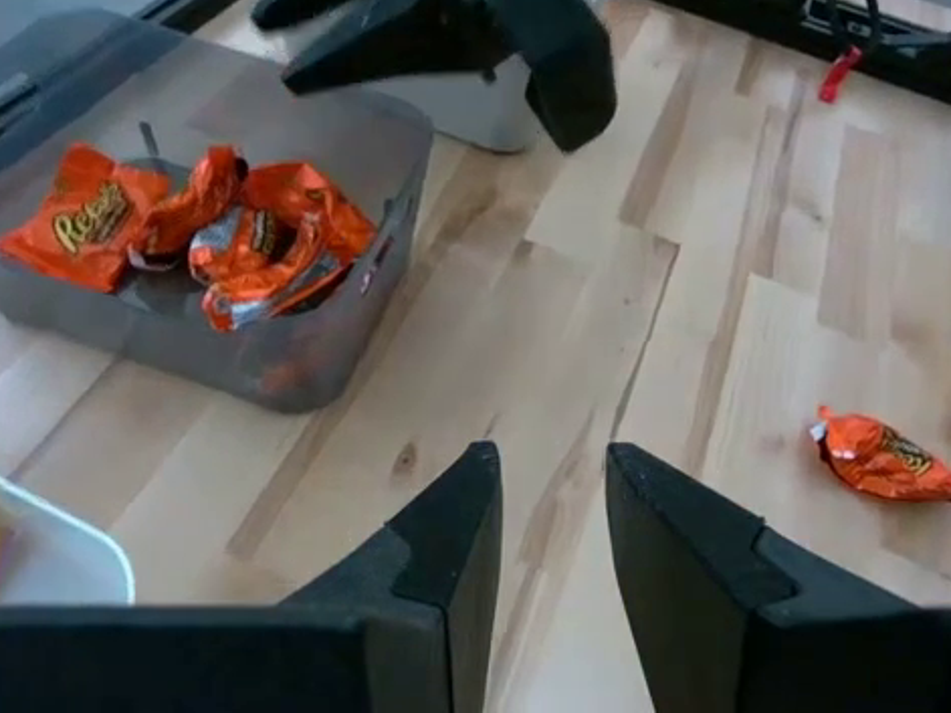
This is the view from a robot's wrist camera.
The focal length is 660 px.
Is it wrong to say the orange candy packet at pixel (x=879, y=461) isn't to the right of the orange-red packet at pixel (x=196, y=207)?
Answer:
yes
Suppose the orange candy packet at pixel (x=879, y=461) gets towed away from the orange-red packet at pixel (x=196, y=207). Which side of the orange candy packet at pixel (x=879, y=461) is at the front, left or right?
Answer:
right
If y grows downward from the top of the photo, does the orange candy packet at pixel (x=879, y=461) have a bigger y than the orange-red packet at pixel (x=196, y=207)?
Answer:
yes
